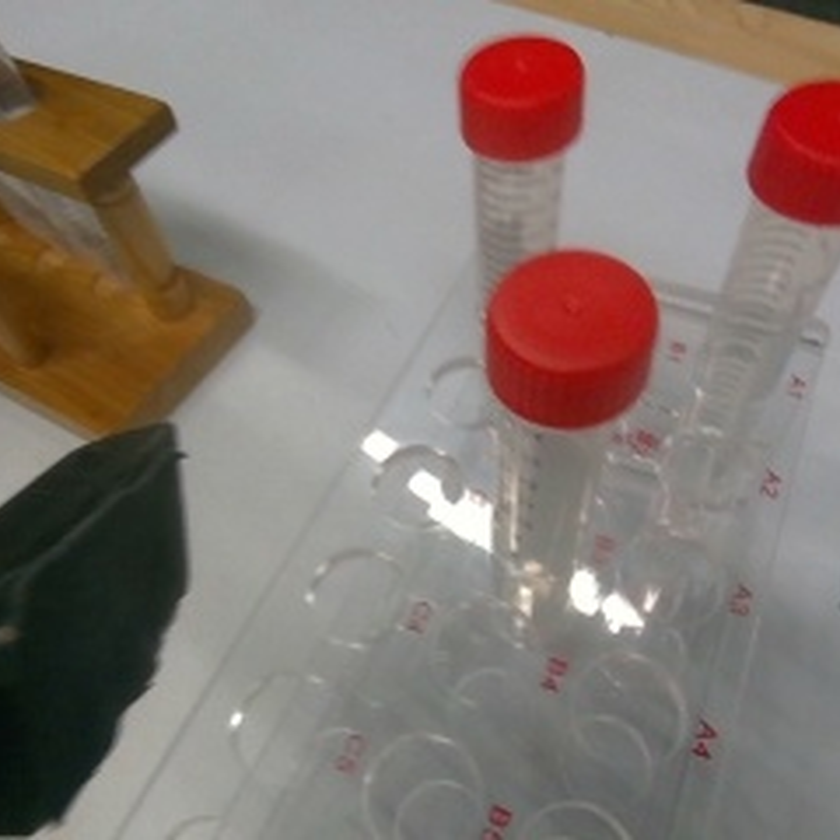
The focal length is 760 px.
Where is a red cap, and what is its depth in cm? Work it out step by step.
Position in the image: (572, 306)
Edge pixels: (572, 253), (572, 428)
Span in pixels = 428 - 253 = 175 px
Actual span ≈ 2.2 cm
Depth = focal length × actual span / span in pixels = 760 × 2.2 / 175 = 9.6 cm
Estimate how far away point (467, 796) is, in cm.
11.3
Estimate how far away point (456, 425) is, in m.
0.154
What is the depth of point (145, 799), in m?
0.181
